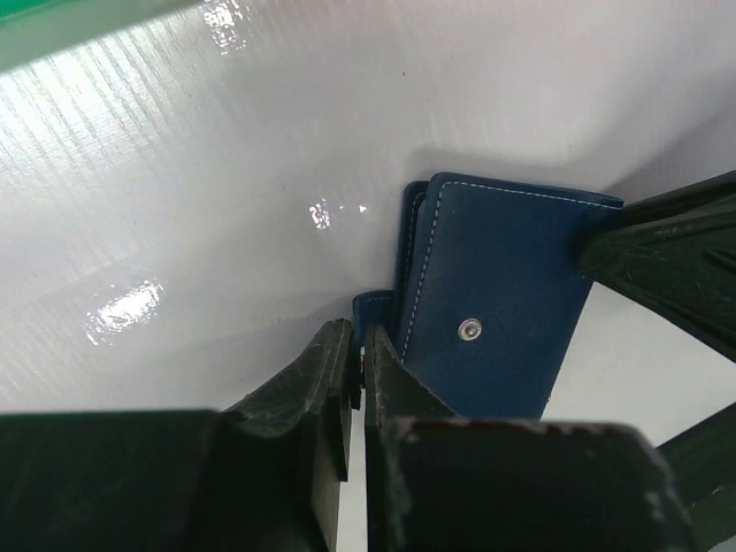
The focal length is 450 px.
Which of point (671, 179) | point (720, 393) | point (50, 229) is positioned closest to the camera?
point (50, 229)

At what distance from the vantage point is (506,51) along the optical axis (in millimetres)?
146

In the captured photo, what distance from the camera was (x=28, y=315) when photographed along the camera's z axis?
5.56 inches

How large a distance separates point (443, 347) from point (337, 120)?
0.288 feet

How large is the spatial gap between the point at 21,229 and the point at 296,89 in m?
0.090

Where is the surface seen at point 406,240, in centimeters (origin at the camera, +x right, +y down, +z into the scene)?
(1.3, -1.3, 15.9)

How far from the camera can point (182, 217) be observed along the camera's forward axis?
141 mm

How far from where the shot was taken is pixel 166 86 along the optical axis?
12.7 cm

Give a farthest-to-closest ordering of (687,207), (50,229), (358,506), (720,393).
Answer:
(720,393)
(687,207)
(50,229)
(358,506)

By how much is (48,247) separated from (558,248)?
166 millimetres

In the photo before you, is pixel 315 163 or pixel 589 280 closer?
pixel 315 163

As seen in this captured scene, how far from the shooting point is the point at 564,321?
177 mm

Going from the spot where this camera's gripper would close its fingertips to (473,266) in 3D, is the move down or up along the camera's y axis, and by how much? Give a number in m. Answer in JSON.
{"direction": "up", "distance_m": 0.020}

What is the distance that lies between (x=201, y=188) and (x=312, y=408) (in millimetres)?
88

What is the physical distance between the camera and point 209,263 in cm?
14.9

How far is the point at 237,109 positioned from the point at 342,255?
57 millimetres

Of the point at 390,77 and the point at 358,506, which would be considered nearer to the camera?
the point at 358,506

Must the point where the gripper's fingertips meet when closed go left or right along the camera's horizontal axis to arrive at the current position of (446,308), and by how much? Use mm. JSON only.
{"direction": "right", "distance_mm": 32}

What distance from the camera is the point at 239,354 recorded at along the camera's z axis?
0.164m

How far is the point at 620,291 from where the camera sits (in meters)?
0.151

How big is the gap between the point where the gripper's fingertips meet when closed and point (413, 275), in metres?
0.026

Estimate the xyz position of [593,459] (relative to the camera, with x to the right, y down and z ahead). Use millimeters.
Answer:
(17, 13, 33)

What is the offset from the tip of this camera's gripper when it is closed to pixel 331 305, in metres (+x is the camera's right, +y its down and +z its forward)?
(-0.009, -0.006, 0.016)

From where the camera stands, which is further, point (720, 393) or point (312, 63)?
point (720, 393)

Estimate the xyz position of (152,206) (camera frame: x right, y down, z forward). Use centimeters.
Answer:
(-6.6, -2.1, 13.8)

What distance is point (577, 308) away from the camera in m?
0.177
